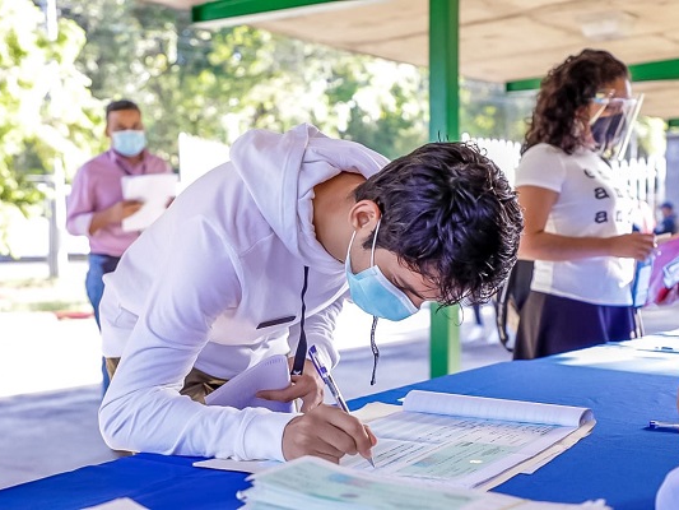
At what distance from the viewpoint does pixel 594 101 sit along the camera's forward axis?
3015 millimetres

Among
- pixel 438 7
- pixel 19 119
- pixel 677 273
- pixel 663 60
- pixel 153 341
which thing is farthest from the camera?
pixel 19 119

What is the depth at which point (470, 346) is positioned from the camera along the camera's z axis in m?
8.16

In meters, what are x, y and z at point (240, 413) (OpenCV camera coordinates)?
(-0.16, 0.25, 1.46)

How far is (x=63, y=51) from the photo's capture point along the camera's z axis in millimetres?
9000

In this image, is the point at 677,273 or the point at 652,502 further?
the point at 677,273

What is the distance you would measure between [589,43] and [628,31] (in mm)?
589

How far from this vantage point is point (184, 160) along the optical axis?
21.5ft

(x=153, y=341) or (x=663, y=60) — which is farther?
(x=663, y=60)

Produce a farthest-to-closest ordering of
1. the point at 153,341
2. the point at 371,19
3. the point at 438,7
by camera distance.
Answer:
the point at 371,19 → the point at 438,7 → the point at 153,341

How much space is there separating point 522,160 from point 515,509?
206 centimetres

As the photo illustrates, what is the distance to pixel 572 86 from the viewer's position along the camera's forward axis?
3026mm

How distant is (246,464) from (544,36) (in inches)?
192

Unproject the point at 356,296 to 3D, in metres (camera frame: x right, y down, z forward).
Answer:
(0.03, 0.07, 1.62)

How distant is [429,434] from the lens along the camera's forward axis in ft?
5.20

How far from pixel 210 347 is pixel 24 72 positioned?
25.0 feet

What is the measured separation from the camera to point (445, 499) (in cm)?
111

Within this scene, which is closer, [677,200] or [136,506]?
[136,506]

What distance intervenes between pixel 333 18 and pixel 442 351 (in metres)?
2.00

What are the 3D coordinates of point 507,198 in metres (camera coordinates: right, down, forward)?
(0.26, -0.09, 1.42)

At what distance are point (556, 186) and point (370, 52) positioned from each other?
350 centimetres

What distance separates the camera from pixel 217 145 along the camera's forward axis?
6.81 meters

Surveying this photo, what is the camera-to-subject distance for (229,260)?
4.93 feet
